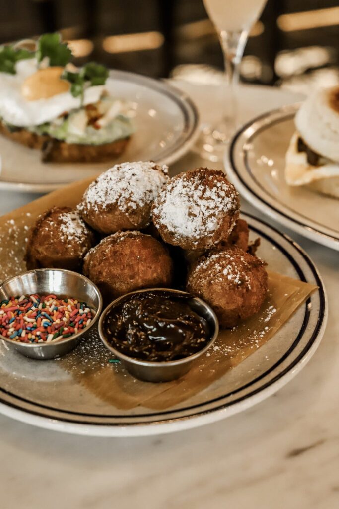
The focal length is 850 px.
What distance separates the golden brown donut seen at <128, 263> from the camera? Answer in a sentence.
Seen from the camera, the golden brown donut seen at <128, 263> lies at a depth of 18.6 inches.
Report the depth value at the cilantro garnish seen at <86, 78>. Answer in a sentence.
Measured from the camera, the cilantro garnish seen at <86, 78> is 28.1 inches away.
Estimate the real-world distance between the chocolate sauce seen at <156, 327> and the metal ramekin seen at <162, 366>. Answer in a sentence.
A string stretched from the chocolate sauce seen at <156, 327> to the metal ramekin seen at <162, 366> would measure 1.0 inches.
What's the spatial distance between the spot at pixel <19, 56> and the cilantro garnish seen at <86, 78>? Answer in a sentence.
The vector from the spot at pixel <19, 56> to the cilantro garnish seen at <86, 78> has a length of 2.5 inches.
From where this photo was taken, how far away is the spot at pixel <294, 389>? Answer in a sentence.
Along the camera's viewing axis, the spot at pixel <294, 389> is 17.7 inches out.
